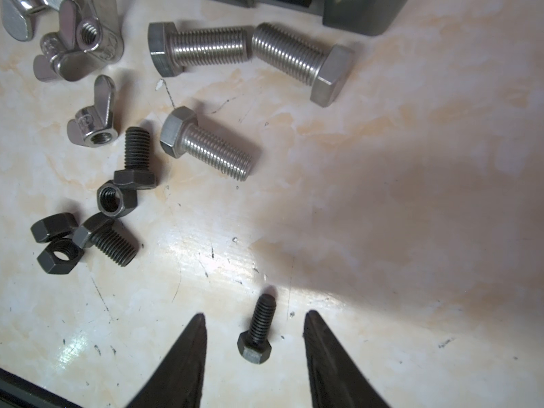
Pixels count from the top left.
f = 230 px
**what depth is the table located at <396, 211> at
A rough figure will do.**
around 5 inches

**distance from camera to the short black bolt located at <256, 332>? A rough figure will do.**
around 5 inches

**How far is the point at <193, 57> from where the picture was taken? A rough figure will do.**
around 5 inches

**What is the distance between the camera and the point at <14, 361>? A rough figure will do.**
around 7 inches

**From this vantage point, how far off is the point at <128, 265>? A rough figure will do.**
around 6 inches

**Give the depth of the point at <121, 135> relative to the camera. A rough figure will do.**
around 6 inches

